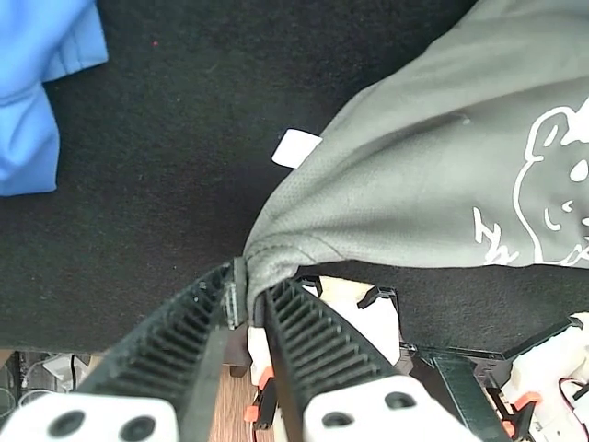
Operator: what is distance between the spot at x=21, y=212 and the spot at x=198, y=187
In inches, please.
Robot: 3.9 in
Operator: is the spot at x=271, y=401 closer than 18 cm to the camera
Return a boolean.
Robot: false
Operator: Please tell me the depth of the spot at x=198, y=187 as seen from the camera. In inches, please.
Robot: 8.9 in
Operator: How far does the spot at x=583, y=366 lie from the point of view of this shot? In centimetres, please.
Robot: 34.6 cm
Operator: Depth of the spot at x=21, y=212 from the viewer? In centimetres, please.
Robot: 23.0 cm
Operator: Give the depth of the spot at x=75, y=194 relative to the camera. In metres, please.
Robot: 0.227 m
